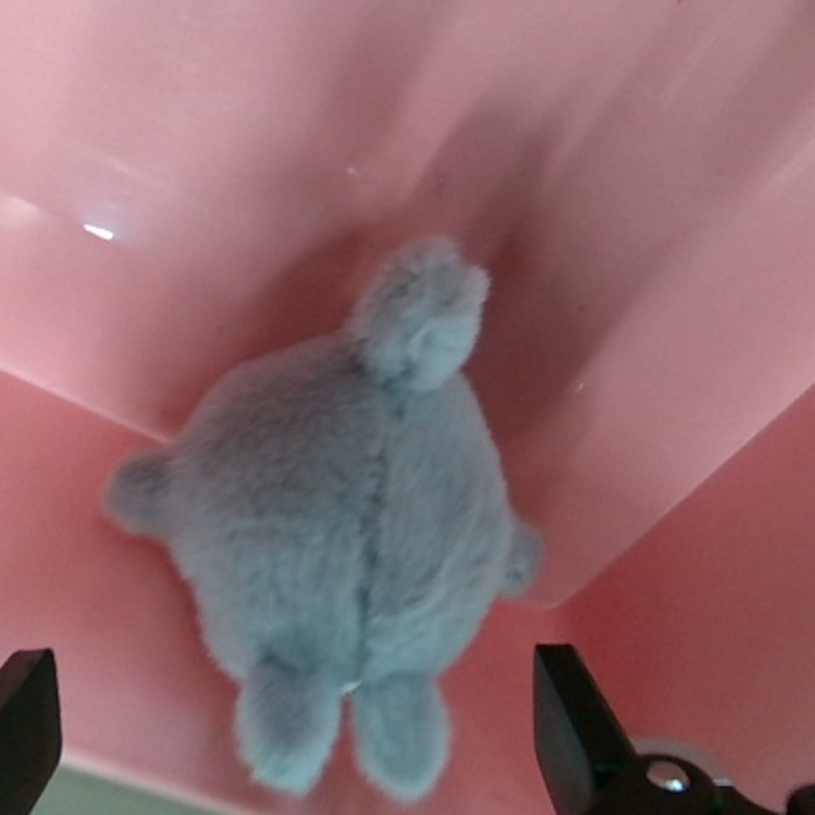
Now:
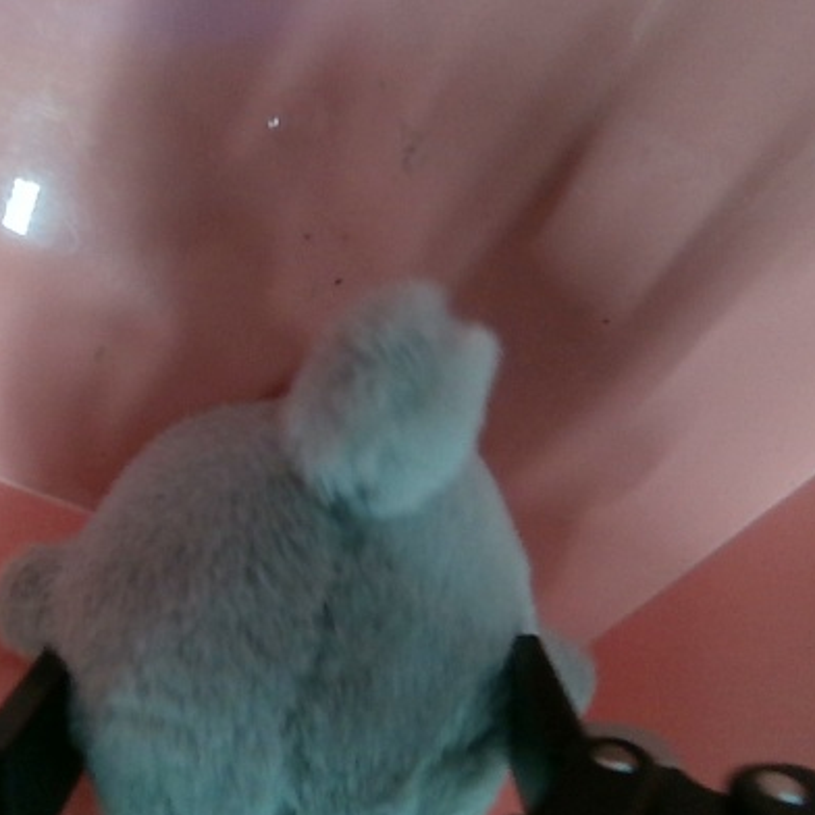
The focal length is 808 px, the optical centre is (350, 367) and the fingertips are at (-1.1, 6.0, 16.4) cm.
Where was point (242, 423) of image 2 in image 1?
[312, 345]
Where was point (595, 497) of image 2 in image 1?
[574, 452]
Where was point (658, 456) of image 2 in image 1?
[621, 417]
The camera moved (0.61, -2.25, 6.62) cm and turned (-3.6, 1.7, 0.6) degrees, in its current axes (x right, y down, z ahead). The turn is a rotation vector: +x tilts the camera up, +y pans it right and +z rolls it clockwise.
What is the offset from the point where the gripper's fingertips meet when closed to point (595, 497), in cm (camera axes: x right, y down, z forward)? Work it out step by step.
In image 1: (574, 452)
Lens distortion: small
With the camera's turn undone = (574, 452) rotated by (3.6, -1.7, -0.6) degrees = (548, 398)
Shift in y = 398 - 497 = -99 px
Pixels from centre = 398 - 367 = 31 px
Depth = (focal length * move down - pixels from centre * move ahead) / shift = (808 * (-2.25) - 31 * 6.62) / (-99) = (-1818 - 205.22) / (-99) = -2023.22 / (-99) = 20.4 cm
Right of the camera = (x - centre x) * depth / focal length = (595 - 350) * 20.4 / 808 = 6.2 cm
Down from the camera = (y - centre y) * depth / focal length = (497 - 367) * 20.4 / 808 = 3.3 cm
Offset = (right, down, depth) - fingertips = (6.2, 3.3, 20.4) - (-1.1, 6.0, 16.4) = (7.3, -2.7, 4.0) cm
Between the fingers? no
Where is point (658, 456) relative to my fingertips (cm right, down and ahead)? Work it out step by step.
In image 1: (621, 417)
Lens distortion: small
With the camera's turn undone = (621, 417) rotated by (3.6, -1.7, -0.6) degrees = (594, 363)
Shift in y = 363 - 456 = -93 px
Pixels from centre = 363 - 367 = -4 px
Depth = (focal length * move down - pixels from centre * move ahead) / shift = (808 * (-2.25) - (-4) * 6.62) / (-93) = (-1818 - (-26.48)) / (-93) = -1791.52 / (-93) = 19.3 cm
Right of the camera = (x - centre x) * depth / focal length = (658 - 350) * 19.3 / 808 = 7.4 cm
Down from the camera = (y - centre y) * depth / focal length = (456 - 367) * 19.3 / 808 = 2.1 cm
Offset = (right, down, depth) - fingertips = (7.4, 2.1, 19.3) - (-1.1, 6.0, 16.4) = (8.5, -3.9, 2.9) cm
Between the fingers? no
